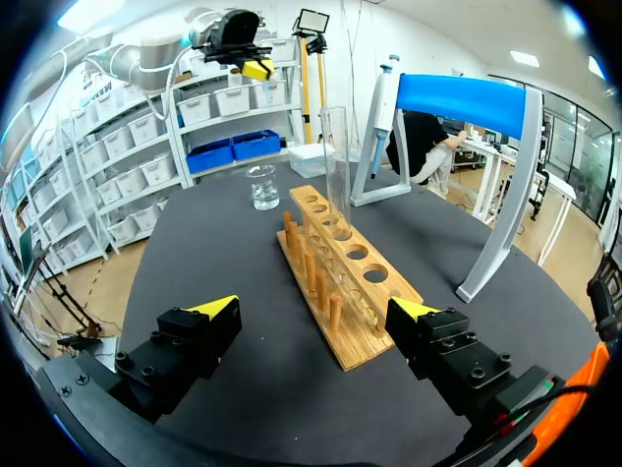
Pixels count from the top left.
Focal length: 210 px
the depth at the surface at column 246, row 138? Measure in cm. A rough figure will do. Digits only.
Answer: 198
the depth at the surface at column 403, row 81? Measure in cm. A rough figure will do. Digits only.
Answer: 25
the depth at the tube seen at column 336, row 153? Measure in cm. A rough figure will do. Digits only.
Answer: 16
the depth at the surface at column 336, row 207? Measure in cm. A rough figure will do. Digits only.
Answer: 19
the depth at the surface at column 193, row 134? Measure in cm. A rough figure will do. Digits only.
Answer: 181
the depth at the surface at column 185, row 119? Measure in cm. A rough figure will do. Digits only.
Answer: 132
